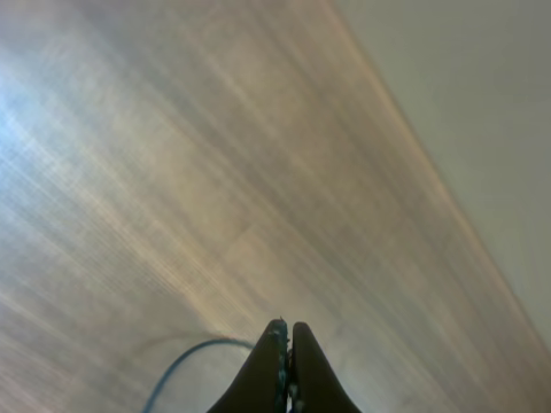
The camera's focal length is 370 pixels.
How far away from the viewer does the surface at (476, 181) sit?

The surface at (476, 181) sits about 530 millimetres away.

Guess how far the surface at (250, 85) is from the lens.

The surface at (250, 85) sits about 400 millimetres away.

Distance of the surface at (358, 200) from the lens?

463 millimetres from the camera.

